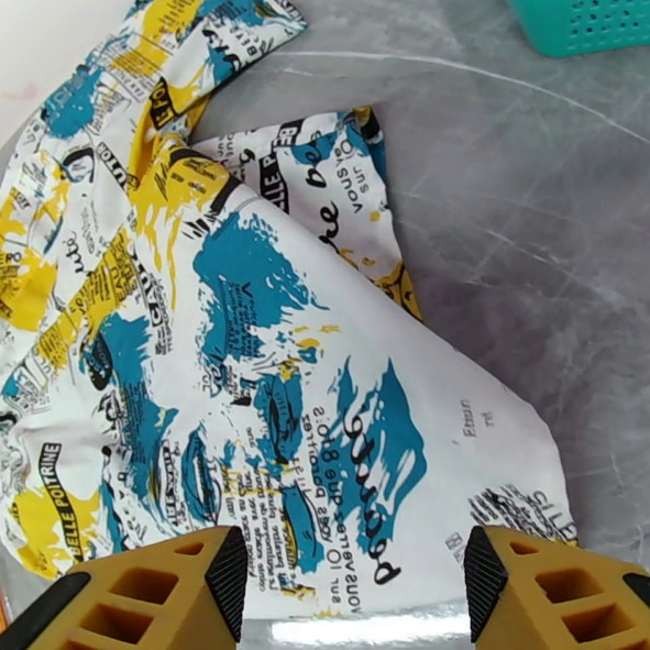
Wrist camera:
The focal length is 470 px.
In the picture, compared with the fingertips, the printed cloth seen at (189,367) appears higher.
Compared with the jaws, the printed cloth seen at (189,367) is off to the left.
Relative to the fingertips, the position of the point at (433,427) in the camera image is higher.
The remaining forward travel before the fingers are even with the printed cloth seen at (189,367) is 6.5 inches.
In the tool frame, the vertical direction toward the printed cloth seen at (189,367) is down.
